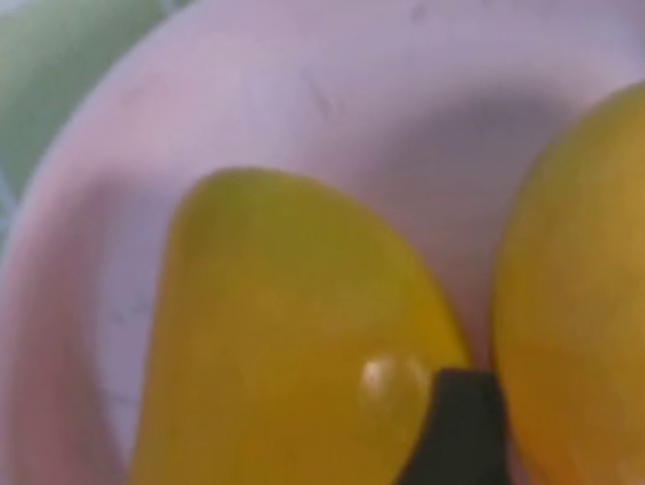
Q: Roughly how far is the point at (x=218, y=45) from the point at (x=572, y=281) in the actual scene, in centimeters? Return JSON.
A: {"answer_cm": 9.0}
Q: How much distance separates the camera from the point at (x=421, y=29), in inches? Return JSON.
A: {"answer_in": 8.5}
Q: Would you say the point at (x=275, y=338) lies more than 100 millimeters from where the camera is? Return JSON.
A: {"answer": true}
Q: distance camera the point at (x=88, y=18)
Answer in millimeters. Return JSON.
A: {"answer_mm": 234}
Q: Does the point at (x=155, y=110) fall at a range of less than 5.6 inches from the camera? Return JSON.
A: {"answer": false}
